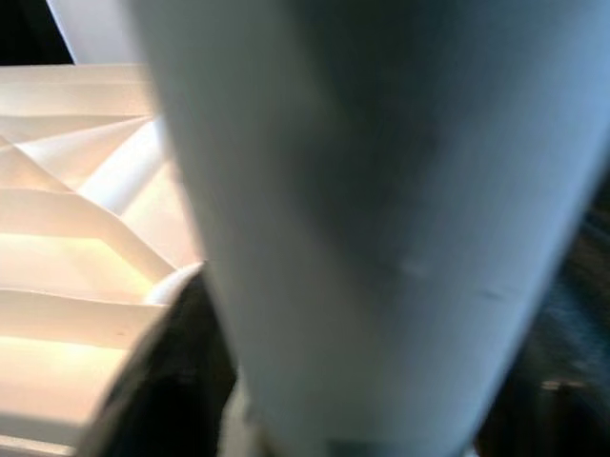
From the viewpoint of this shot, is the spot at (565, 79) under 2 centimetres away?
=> No.
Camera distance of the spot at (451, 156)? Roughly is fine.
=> 4 centimetres.
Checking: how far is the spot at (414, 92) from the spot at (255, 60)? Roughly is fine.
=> 2 centimetres.
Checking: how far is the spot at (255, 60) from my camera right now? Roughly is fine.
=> 4 centimetres.
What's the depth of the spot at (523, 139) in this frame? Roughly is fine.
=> 5 centimetres.
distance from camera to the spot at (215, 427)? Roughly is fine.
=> 7 centimetres.
